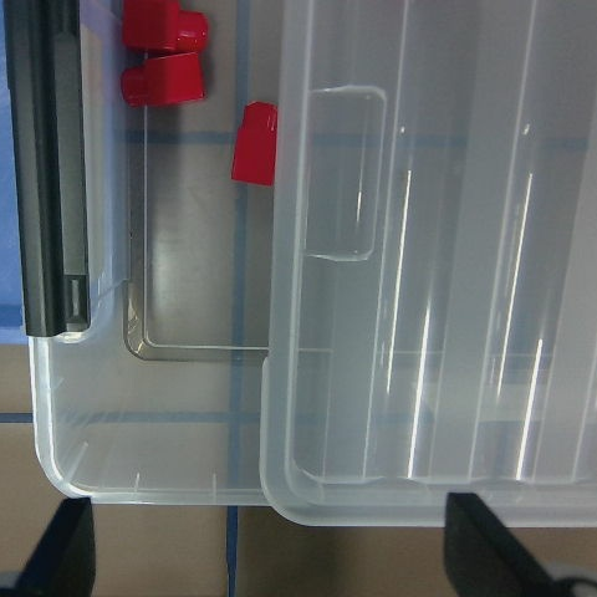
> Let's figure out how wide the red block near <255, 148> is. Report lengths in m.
0.028 m or so.
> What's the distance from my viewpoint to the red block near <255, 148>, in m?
0.413 m.
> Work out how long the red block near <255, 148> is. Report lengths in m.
Estimated 0.059 m.
